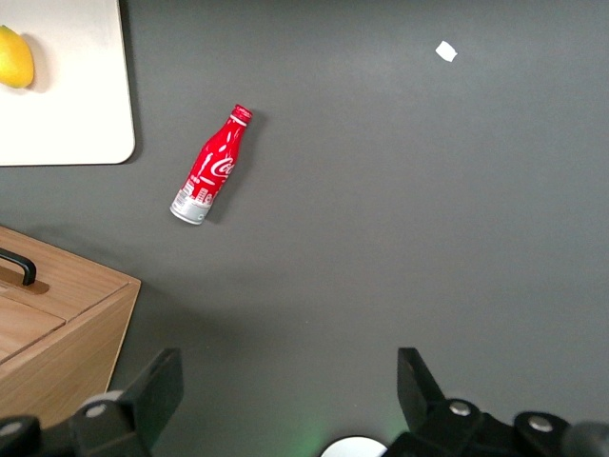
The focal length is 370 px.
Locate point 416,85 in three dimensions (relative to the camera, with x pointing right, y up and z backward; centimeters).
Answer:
(16.1, 21.6, -54.7)

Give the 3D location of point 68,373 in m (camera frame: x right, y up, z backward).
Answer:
(-0.324, -0.195, -0.489)

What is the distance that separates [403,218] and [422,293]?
132mm

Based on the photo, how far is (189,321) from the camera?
2.054 feet

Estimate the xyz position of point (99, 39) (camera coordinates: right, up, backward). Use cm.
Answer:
(-31.4, 28.4, -54.4)

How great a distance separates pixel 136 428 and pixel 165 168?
53.0 cm

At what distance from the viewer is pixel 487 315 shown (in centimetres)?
61.3

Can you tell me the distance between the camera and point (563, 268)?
595mm

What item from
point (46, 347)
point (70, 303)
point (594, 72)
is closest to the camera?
point (46, 347)

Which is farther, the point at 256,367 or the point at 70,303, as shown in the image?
the point at 256,367

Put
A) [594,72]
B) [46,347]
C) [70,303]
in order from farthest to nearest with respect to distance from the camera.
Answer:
[594,72] → [70,303] → [46,347]

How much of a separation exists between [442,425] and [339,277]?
51.9cm

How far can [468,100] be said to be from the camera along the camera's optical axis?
1.802 feet

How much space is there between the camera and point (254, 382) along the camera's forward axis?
0.65 metres

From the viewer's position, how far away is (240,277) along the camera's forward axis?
610 millimetres

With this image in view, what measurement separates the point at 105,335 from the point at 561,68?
793 millimetres

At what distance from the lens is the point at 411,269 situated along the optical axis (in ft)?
1.97

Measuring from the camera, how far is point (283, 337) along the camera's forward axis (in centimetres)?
62.8

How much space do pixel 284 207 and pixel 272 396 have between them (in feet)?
1.11

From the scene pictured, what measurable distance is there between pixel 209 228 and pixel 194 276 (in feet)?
0.28

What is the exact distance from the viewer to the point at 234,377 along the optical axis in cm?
64.4

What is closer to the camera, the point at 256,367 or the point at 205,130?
the point at 205,130
